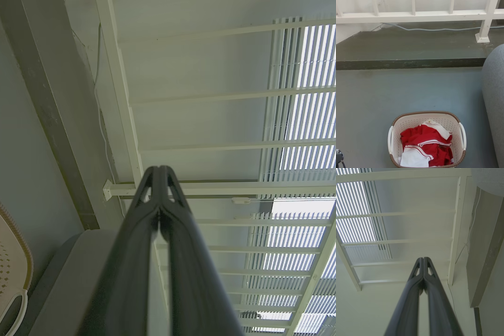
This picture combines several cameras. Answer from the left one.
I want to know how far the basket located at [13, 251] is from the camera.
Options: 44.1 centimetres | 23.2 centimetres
44.1 centimetres
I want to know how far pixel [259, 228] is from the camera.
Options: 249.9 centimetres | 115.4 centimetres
115.4 centimetres
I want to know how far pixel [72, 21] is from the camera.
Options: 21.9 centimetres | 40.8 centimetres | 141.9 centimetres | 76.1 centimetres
76.1 centimetres
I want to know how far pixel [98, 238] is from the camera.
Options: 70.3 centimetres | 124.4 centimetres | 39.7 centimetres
70.3 centimetres
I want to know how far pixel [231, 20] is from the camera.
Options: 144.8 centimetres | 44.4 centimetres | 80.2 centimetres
80.2 centimetres
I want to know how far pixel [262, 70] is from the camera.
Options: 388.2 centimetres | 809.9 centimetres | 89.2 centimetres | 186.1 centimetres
89.2 centimetres
